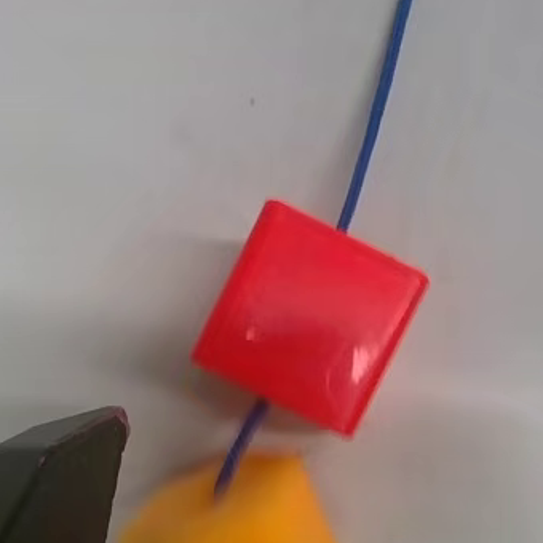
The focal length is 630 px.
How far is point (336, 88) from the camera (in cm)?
12.2
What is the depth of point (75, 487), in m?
0.08
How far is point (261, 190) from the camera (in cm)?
12.1
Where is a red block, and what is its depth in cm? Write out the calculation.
Pixel: (310, 315)
Endpoints: (269, 399), (349, 237)
Apparent size = sqrt((349 - 269)^2 + (399 - 237)^2) = 181 px
Actual size ≈ 2.7 cm
Depth = focal length * actual size / apparent size = 630 * 2.7 / 181 = 9.4 cm
